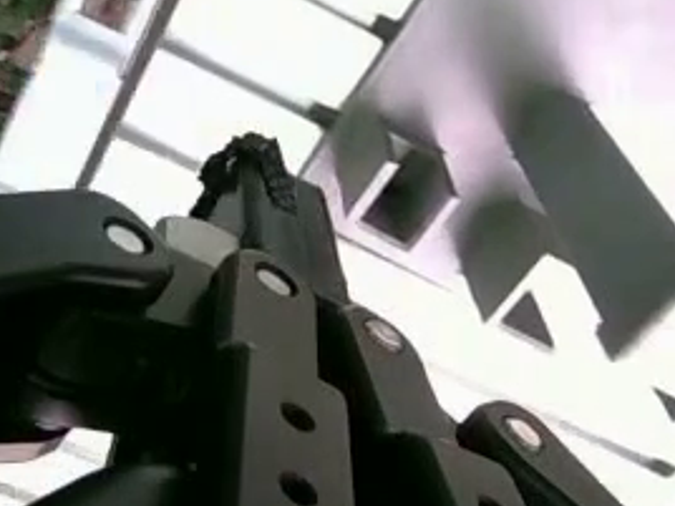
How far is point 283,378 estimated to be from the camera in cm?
10.1

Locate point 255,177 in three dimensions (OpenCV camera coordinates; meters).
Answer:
(-0.013, -0.012, 0.162)

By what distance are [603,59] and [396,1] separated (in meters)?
0.078

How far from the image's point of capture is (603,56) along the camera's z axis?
376mm

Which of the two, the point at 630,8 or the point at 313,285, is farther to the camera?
the point at 630,8

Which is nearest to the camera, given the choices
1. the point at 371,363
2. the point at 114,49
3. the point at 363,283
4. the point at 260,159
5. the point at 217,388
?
the point at 217,388

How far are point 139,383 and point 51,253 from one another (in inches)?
0.73

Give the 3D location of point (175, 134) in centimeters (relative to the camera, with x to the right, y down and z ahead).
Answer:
(-6.3, -4.6, 38.2)

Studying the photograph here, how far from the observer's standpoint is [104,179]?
0.389 m

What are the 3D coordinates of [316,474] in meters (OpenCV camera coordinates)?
(-0.002, 0.020, 0.089)

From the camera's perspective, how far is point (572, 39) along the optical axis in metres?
0.371

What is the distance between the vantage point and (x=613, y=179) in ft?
1.082

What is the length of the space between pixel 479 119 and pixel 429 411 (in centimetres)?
27.7

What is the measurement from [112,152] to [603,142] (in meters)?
0.179

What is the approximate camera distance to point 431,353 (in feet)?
1.462

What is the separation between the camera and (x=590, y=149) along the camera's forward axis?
0.352 metres

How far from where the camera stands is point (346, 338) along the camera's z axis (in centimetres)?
12.7

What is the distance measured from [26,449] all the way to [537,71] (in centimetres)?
30.1

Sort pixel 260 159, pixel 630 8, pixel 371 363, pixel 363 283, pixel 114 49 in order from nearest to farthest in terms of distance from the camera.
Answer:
pixel 371 363 < pixel 260 159 < pixel 114 49 < pixel 630 8 < pixel 363 283

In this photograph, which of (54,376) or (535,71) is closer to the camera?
(54,376)

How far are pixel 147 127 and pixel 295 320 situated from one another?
0.910ft

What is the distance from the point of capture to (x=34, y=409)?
10.7 cm
